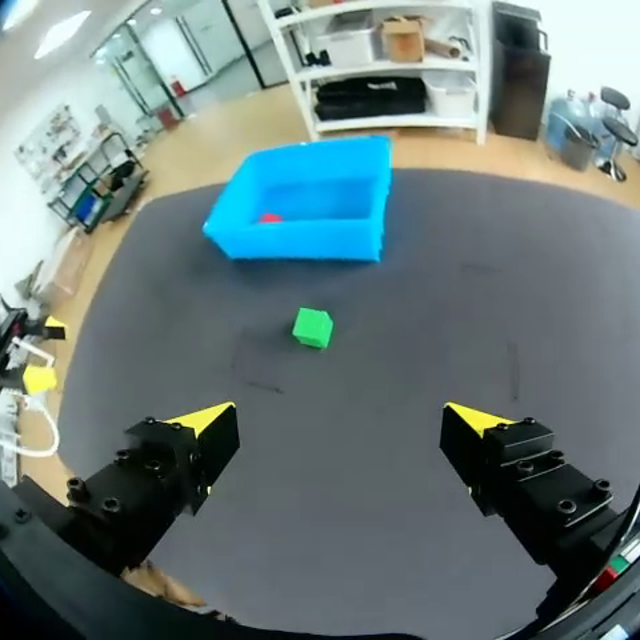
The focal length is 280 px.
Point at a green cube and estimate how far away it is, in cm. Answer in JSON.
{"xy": [312, 330], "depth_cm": 28.1}
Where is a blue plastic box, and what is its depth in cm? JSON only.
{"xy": [327, 187], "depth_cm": 40.7}
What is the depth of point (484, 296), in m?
0.28
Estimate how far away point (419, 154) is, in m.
1.43
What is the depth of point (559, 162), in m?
1.23
